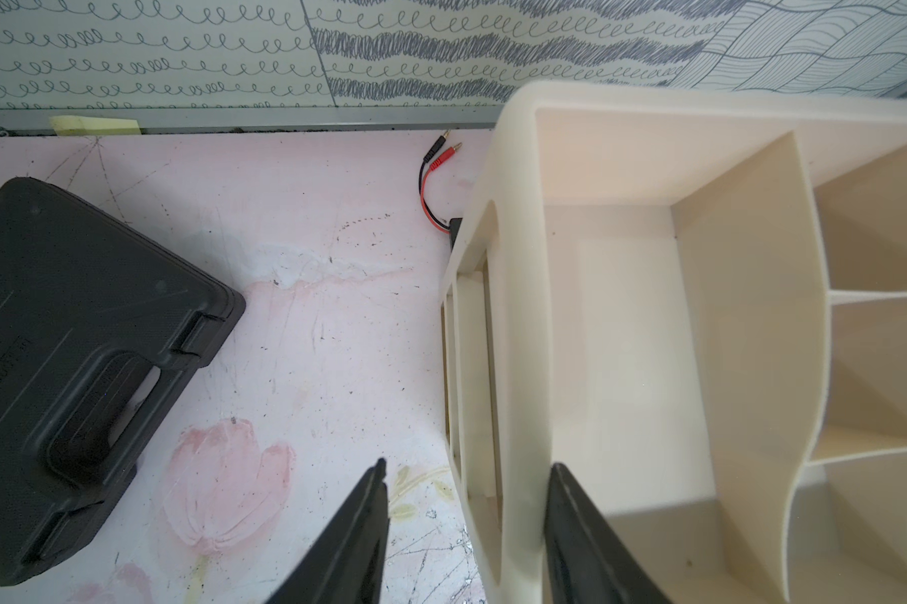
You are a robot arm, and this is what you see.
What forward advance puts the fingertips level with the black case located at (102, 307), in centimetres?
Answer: 16.8
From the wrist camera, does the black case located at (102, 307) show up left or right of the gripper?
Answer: left
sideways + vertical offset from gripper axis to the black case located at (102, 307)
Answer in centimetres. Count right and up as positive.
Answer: (-28.2, -3.8)
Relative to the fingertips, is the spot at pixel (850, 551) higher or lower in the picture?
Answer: lower
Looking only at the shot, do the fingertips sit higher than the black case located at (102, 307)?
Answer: no
